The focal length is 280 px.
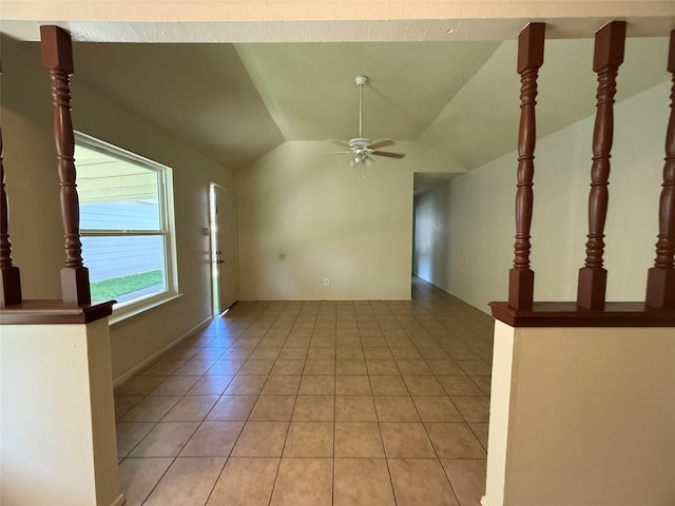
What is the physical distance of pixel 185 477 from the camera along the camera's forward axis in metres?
1.52

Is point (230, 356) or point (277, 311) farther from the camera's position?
point (277, 311)

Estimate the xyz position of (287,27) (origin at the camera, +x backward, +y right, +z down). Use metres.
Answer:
(-1.19, -0.21, -0.95)

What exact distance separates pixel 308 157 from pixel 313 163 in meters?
0.15

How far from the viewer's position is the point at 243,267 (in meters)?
5.28

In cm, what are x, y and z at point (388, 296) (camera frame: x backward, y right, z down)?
(-528, 96, 82)

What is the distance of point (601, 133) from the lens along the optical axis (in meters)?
1.15

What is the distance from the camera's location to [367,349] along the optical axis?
10.3ft

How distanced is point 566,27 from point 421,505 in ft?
7.33

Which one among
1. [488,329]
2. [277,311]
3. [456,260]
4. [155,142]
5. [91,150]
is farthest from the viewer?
[456,260]

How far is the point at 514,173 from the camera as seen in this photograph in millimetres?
3754

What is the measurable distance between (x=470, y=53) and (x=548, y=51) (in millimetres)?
585

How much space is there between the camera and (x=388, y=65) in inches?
105

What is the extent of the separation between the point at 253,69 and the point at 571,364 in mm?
3330

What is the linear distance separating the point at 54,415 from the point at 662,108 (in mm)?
3985

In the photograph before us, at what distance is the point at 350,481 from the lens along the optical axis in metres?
1.48

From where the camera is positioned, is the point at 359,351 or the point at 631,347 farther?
the point at 359,351

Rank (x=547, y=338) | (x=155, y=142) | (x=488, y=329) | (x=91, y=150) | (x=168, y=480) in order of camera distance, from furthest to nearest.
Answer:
(x=488, y=329) > (x=155, y=142) > (x=91, y=150) > (x=168, y=480) > (x=547, y=338)

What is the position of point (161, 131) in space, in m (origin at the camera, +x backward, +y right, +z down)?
(-2.98, -1.85, -1.29)

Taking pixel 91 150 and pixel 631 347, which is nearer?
pixel 631 347

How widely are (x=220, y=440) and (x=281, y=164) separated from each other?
4339 mm

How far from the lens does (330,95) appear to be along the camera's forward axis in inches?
131

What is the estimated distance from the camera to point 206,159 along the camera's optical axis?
4.05m
